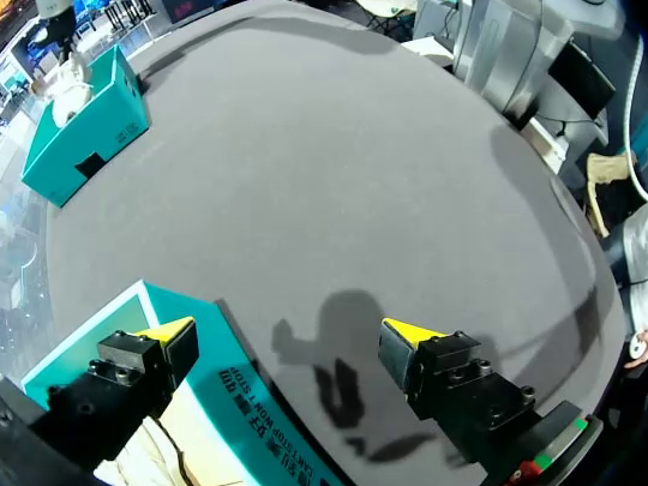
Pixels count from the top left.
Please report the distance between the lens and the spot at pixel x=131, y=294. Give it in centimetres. ~14.5 cm
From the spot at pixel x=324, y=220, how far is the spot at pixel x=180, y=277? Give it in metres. ~0.202 m
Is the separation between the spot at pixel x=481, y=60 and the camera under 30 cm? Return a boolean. false
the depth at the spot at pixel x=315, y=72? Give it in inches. ~16.5 in
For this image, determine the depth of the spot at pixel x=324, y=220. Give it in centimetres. ~31.5 cm
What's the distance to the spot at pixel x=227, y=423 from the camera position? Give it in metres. ~0.132 m
